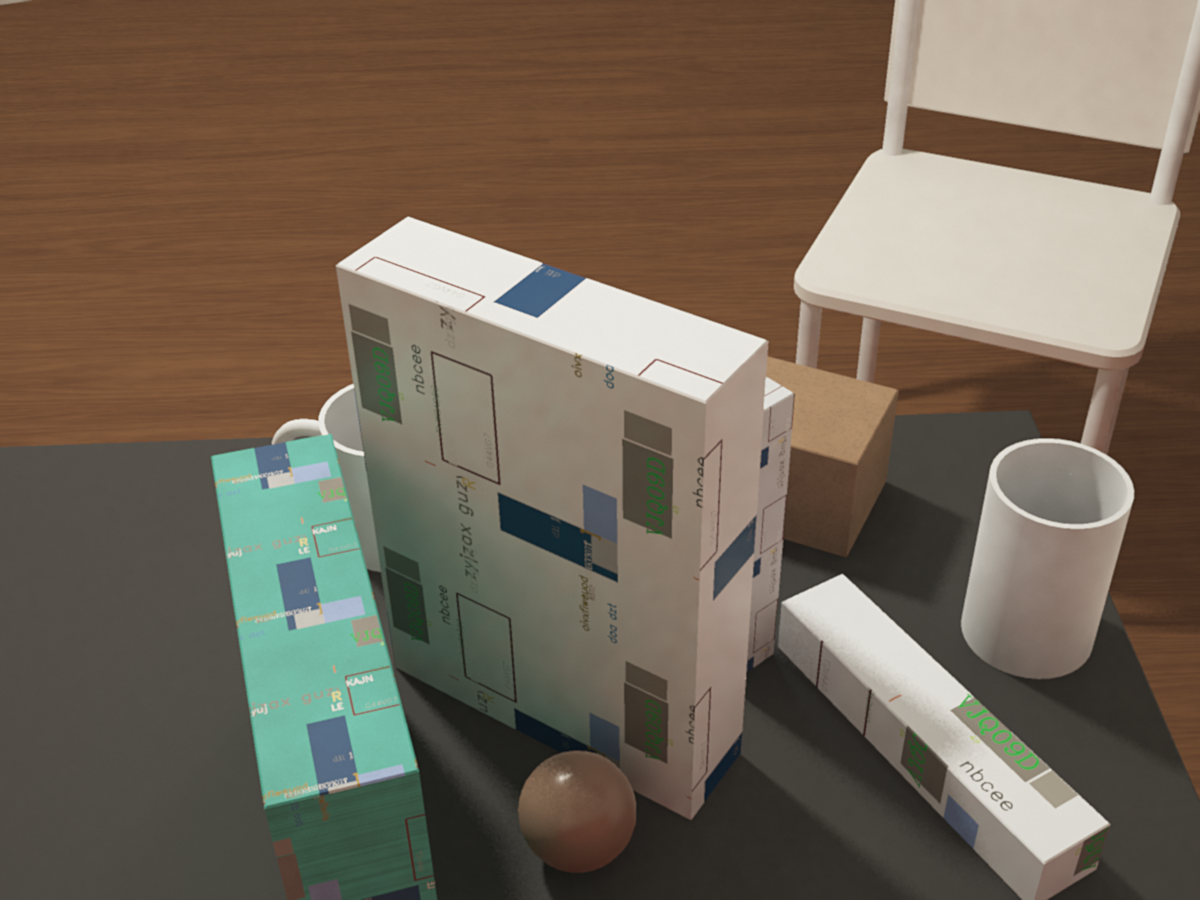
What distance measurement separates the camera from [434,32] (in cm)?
368.3

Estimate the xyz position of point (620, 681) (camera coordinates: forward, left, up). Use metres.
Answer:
(0.715, -0.010, -0.111)

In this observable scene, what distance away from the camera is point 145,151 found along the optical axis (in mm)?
3213

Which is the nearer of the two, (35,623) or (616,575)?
(616,575)

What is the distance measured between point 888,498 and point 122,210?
2430mm

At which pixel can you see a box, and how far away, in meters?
[943,741], 0.736 meters

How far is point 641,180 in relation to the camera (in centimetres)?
307.9

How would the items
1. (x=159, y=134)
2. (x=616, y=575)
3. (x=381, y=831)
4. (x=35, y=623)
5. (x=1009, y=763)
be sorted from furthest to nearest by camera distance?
(x=159, y=134), (x=35, y=623), (x=1009, y=763), (x=616, y=575), (x=381, y=831)

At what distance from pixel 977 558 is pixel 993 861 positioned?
0.547ft

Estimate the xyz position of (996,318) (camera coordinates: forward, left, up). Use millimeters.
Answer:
(1842, -490, 163)

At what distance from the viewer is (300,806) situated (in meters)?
0.551

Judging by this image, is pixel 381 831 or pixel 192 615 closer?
pixel 381 831

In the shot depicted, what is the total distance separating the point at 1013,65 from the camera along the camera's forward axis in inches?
80.18

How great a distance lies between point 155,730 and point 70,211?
245.2cm

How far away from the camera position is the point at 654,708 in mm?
711

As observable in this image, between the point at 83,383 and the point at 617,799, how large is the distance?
207.5 cm

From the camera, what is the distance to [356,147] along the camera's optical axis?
3.212 meters

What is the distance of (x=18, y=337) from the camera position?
2663mm
